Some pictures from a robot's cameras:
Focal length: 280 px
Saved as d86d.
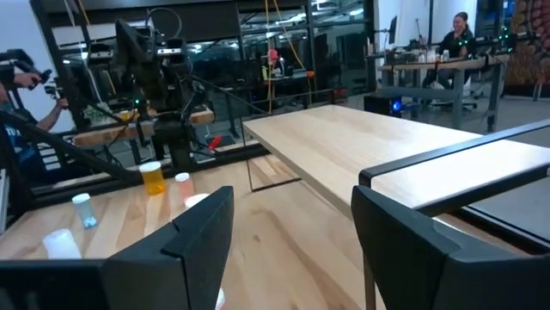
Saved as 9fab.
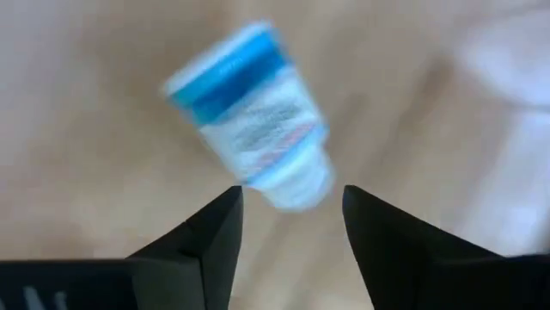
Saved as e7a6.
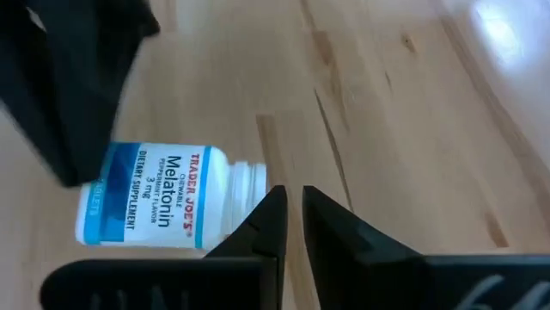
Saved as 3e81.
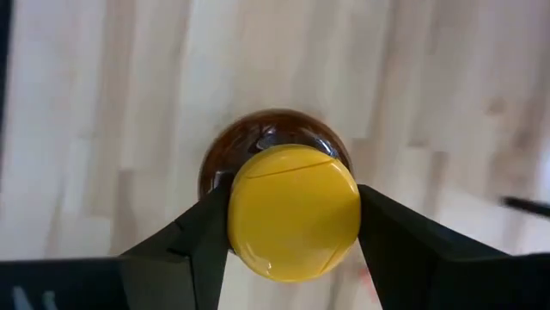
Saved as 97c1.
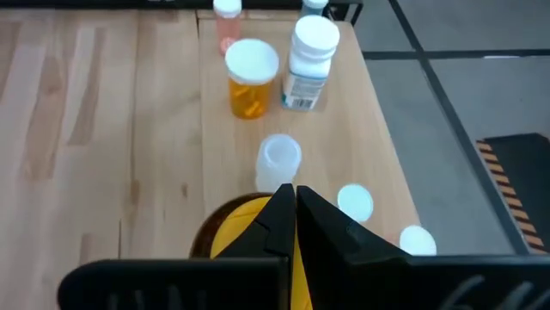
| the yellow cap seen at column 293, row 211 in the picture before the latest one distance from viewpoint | 9.1 cm |
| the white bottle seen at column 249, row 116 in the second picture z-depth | 11.9 cm |
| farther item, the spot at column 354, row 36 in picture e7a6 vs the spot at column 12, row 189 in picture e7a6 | the spot at column 354, row 36 in picture e7a6 |
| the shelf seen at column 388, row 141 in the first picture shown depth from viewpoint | 31.7 cm |
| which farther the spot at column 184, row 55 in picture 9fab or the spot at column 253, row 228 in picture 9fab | the spot at column 253, row 228 in picture 9fab |
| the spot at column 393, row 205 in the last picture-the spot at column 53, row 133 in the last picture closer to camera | the spot at column 393, row 205 in the last picture |
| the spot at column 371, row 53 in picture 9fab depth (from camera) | 18.4 cm |
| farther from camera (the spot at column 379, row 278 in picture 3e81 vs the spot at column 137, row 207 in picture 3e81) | the spot at column 137, row 207 in picture 3e81 |
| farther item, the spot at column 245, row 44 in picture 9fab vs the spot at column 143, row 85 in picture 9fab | the spot at column 143, row 85 in picture 9fab |
